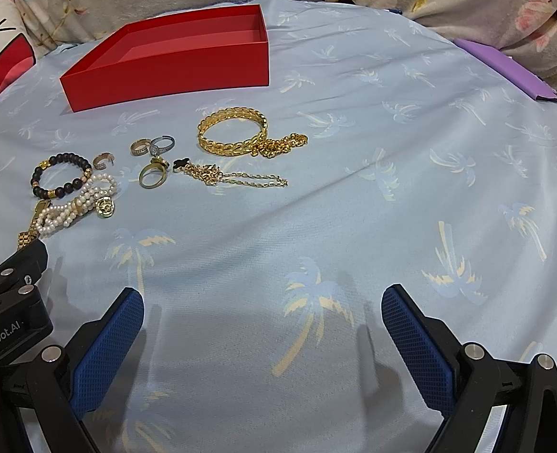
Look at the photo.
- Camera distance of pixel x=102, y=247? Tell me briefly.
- Close to 6.1 inches.
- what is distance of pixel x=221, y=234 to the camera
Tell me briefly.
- The depth is 6.4 inches.
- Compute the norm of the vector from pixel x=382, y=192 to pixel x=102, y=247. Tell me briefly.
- Somewhere around 7.0 inches.
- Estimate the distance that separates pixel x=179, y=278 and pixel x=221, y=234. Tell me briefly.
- About 1.4 inches.
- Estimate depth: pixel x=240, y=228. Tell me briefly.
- 6.5 inches.
